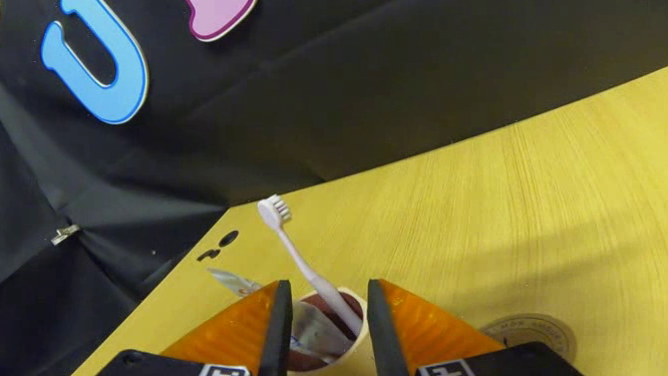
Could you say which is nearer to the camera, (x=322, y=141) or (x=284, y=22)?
(x=284, y=22)

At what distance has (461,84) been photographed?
34.6 centimetres

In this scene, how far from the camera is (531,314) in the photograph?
18.5 centimetres

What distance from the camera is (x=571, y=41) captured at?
25.7 cm

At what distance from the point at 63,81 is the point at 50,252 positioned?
64.2 centimetres

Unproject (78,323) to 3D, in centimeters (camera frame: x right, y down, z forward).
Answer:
(-83.5, 57.2, 73.8)

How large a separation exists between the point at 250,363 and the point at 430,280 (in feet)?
0.73

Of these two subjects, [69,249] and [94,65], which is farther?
[69,249]

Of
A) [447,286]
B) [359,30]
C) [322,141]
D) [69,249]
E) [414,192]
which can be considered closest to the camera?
[447,286]

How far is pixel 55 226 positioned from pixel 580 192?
1251 mm

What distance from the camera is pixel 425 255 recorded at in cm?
30.9

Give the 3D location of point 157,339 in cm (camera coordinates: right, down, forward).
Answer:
(-27.2, 29.0, 40.9)

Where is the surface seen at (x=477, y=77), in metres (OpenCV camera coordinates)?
(0.174, -0.142, 0.333)

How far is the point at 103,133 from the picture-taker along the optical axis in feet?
1.90

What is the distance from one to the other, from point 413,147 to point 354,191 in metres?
0.12

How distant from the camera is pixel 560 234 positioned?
0.22 metres

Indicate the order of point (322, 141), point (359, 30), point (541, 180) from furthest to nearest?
point (322, 141), point (359, 30), point (541, 180)

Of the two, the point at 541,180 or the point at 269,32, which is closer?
the point at 541,180

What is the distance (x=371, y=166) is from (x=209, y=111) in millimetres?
279

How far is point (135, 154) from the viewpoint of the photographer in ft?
2.03

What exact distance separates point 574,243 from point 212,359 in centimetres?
26.3

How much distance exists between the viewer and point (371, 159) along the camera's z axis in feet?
1.61

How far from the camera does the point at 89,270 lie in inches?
32.28
